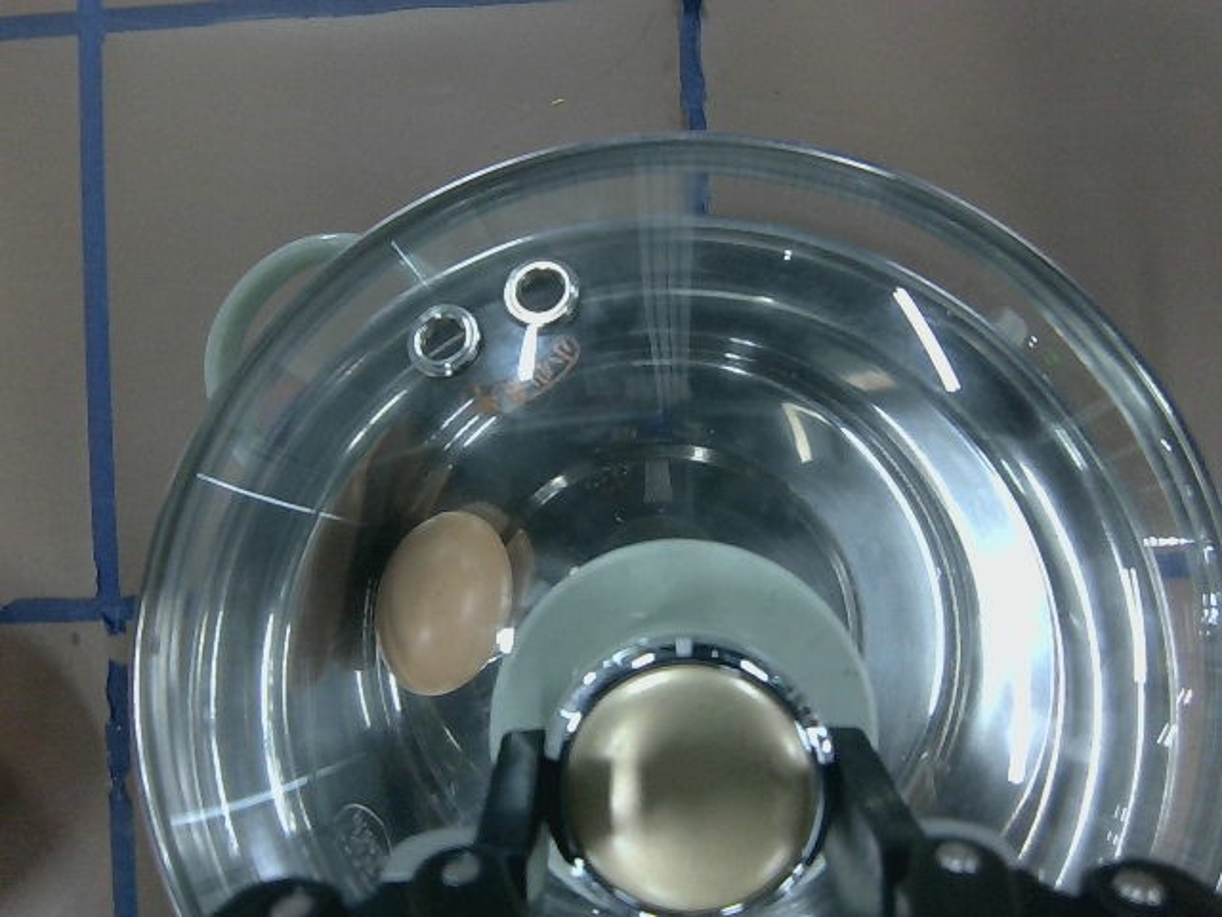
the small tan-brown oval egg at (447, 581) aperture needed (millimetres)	39
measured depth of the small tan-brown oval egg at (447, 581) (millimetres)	270
